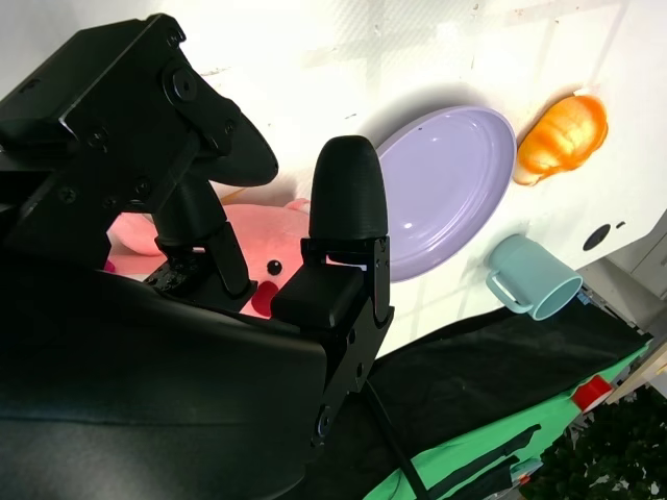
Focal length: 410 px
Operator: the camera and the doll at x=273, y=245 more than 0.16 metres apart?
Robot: Yes.
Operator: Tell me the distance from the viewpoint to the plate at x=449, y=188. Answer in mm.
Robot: 420 millimetres.
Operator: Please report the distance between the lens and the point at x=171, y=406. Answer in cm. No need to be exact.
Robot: 6 centimetres.
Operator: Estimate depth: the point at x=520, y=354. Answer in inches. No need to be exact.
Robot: 38 inches.
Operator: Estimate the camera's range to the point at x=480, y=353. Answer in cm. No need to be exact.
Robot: 95 centimetres.
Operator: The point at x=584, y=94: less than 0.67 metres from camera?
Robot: Yes.
